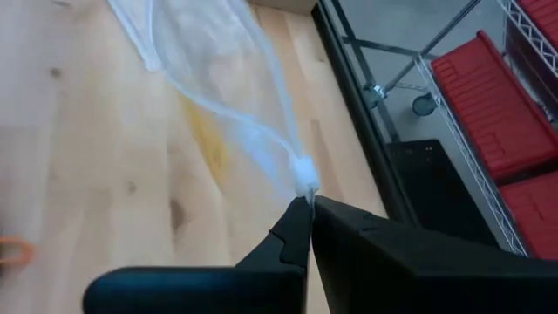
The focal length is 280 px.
<question>How far off is point (459, 49) from point (208, 127)?
A. 2.415 m
B. 1.230 m</question>
<answer>B.</answer>
<question>How far off is point (430, 188) from point (75, 206)?
A. 0.391 m
B. 0.257 m
C. 0.596 m</question>
<answer>C.</answer>
<question>How far off is point (89, 68) from point (411, 191)?
A. 0.553 m
B. 2.574 m
C. 0.923 m
D. 1.541 m</question>
<answer>A.</answer>
<question>What's the front-to-back distance from point (53, 139) to point (89, 68), relative to the camera?
A. 0.005 m
B. 0.041 m
C. 0.009 m
D. 0.020 m</question>
<answer>B.</answer>
<question>What's the camera's distance to point (208, 127)?
A. 0.134 m
B. 0.288 m</question>
<answer>B.</answer>
<question>i need the depth for point (430, 188)
A. 0.382 m
B. 0.584 m
C. 0.163 m
D. 0.249 m</question>
<answer>B.</answer>
<question>Which is farther away in this picture, point (459, 49) or point (75, 206)?
A. point (459, 49)
B. point (75, 206)</question>
<answer>A.</answer>
<question>Need depth of point (411, 191) from the camera.
A. 0.984 m
B. 0.560 m
C. 3.034 m
D. 1.728 m</question>
<answer>B.</answer>
